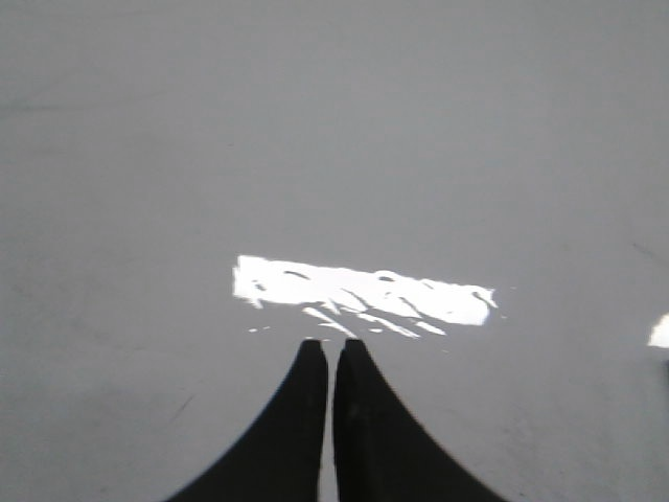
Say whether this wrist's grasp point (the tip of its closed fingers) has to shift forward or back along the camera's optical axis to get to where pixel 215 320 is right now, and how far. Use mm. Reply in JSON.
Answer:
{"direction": "forward", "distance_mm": 154}

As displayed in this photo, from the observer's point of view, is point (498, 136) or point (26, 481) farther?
point (498, 136)

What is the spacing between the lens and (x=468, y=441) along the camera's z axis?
271 millimetres

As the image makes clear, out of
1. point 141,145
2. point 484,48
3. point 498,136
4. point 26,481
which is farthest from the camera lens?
point 484,48

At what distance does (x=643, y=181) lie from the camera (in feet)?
1.317

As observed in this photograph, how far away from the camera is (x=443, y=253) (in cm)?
32.5

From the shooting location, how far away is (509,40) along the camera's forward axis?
44.0 centimetres

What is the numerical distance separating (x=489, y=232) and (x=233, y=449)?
0.294m

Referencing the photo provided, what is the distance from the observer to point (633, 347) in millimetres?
325

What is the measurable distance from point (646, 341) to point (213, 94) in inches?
12.62

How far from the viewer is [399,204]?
1.101 feet

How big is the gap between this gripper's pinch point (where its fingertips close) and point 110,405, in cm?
16.7

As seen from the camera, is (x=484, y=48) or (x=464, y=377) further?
(x=484, y=48)

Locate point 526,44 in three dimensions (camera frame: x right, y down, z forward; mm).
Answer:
(163, -158, 442)

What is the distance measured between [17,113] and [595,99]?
422mm

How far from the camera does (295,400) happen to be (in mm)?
86

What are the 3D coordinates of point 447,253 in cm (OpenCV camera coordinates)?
(7.1, 1.5, 32.6)

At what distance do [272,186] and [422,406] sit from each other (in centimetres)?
15.4

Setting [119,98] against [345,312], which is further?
[119,98]

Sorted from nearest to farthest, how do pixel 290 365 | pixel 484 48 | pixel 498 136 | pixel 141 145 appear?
pixel 290 365 < pixel 141 145 < pixel 498 136 < pixel 484 48

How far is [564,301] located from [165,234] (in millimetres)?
247

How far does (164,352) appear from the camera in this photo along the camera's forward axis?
25.6cm

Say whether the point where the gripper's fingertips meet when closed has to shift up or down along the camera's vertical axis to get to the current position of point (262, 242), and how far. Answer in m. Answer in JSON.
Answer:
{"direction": "up", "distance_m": 0.026}

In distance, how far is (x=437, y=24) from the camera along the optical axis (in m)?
0.427

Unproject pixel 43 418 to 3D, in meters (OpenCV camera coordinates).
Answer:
(-0.129, 0.084, 0.230)

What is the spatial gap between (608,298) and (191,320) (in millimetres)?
262

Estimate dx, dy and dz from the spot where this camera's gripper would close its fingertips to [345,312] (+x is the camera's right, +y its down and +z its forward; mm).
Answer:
(6, 13, 174)
